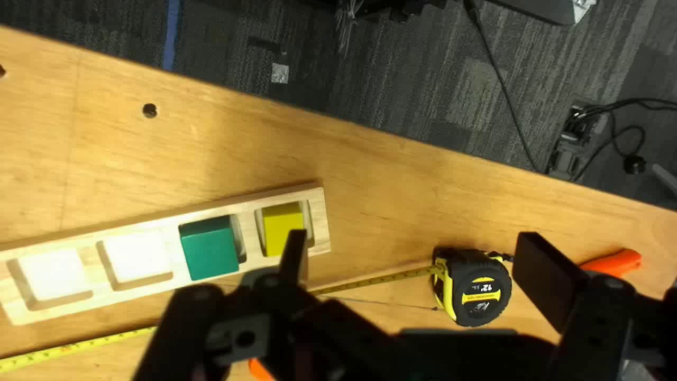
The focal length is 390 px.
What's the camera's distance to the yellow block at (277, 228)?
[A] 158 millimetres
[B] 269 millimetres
B
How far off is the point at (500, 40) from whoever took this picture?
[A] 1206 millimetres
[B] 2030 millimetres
A
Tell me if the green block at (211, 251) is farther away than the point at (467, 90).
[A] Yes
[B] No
B
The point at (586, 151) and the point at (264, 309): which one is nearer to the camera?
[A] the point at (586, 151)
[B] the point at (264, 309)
B
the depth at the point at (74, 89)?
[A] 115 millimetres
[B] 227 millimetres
B
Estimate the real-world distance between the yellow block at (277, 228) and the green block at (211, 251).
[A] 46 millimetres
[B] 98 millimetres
A
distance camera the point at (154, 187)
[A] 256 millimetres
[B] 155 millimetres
A
